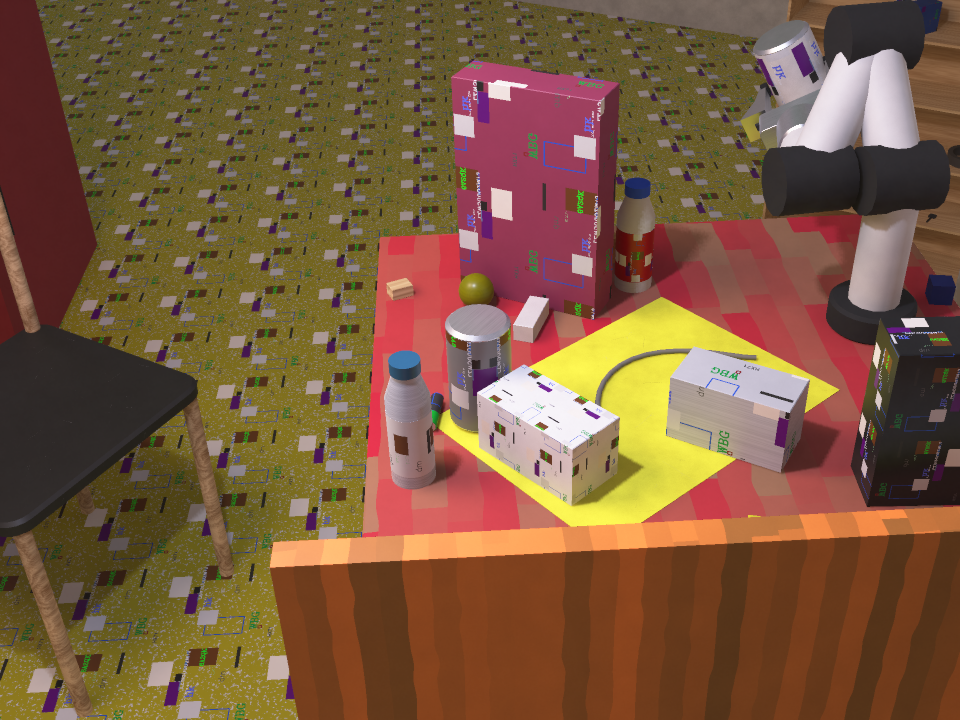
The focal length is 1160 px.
distance from camera to the block at 531,319 = 134cm
the box at 548,433 to pixel 865,199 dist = 45cm
the can at 475,357 camera distance = 115cm
farther-by the bottle at 635,238 vs the box at 548,433 = 29cm
